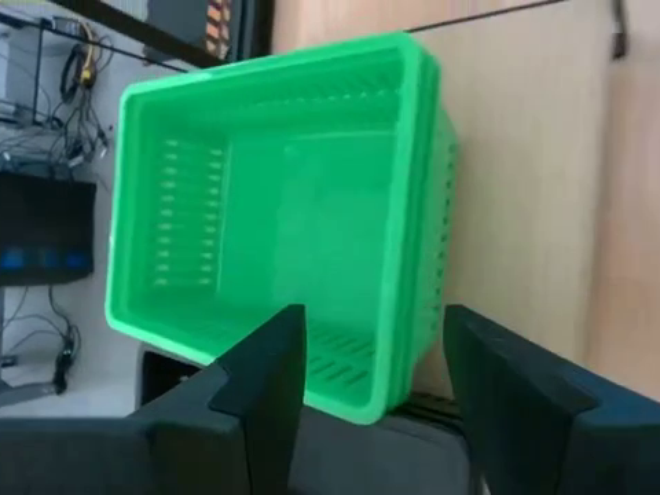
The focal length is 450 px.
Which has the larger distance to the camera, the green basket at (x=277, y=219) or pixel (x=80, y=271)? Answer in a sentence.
The more distant is pixel (x=80, y=271).
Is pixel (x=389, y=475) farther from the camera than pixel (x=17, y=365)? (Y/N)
N
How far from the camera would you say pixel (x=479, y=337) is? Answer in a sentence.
The depth is 8.4cm.
